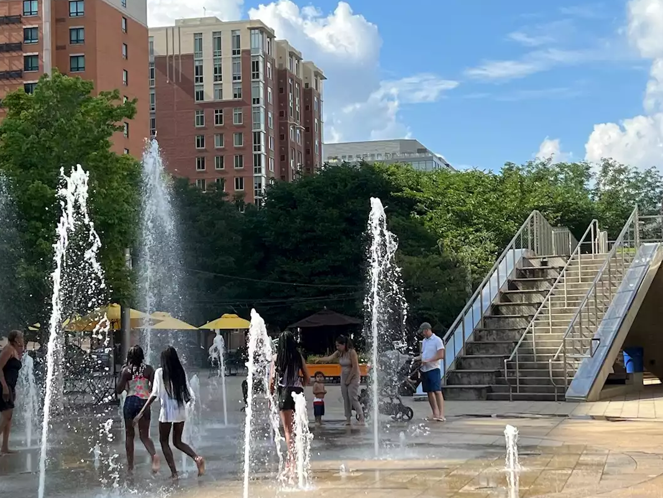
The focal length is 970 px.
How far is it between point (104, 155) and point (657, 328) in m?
16.5

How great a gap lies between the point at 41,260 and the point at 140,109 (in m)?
53.5

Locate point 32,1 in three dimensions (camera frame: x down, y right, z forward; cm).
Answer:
(-1822, -2207, 7107)

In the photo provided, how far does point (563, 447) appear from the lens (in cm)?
1227

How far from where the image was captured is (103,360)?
39205 millimetres

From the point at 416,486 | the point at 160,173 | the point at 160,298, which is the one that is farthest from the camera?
the point at 160,298

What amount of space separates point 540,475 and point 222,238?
144 feet

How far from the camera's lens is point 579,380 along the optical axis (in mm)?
19233

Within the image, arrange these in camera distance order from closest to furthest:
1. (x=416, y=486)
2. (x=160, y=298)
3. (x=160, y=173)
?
1. (x=416, y=486)
2. (x=160, y=173)
3. (x=160, y=298)

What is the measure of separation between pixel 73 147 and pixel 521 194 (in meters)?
31.1

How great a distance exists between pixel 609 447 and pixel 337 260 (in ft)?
120

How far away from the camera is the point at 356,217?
49746mm

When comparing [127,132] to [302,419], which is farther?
[127,132]

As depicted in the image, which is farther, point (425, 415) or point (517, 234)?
point (517, 234)

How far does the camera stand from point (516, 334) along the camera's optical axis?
22.3 meters

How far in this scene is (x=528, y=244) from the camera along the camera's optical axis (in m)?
27.1

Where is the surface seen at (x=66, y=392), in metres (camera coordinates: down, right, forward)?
(3.66, -6.77, 24.76)

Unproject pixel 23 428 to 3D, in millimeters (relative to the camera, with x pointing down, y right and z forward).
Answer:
(3216, -5528, 17452)

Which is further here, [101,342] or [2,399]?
[101,342]

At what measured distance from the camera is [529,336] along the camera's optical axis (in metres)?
21.5

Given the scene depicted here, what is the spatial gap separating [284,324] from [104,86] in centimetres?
2956

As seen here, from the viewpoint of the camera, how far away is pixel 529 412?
1713 cm

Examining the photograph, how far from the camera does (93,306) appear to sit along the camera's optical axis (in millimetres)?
27978
